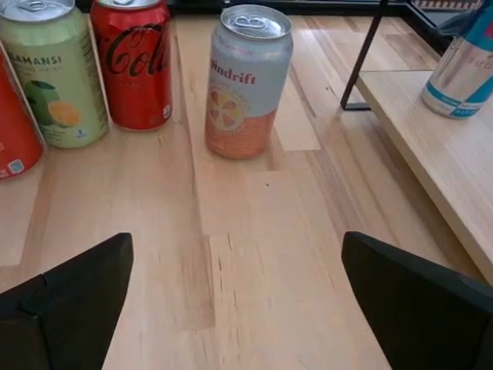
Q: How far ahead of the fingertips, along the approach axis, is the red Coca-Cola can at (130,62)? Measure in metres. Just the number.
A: 0.201
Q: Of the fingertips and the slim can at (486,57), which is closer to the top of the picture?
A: The slim can at (486,57).
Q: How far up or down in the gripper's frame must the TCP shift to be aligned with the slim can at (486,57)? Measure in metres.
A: 0.061 up
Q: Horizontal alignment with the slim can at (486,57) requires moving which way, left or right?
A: right
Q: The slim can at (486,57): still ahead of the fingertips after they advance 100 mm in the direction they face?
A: Yes.
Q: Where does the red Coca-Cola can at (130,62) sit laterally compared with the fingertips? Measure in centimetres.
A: 7.7 to the left
